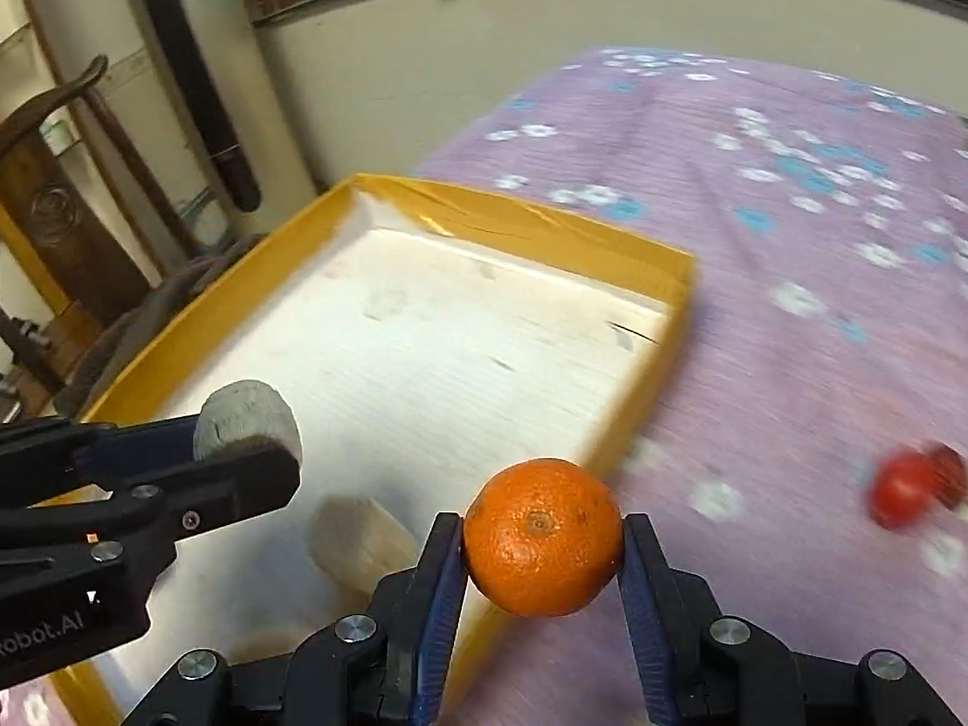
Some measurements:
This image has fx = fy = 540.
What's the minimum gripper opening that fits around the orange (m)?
~0.033 m
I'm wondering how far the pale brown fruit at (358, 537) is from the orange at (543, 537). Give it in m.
~0.100 m
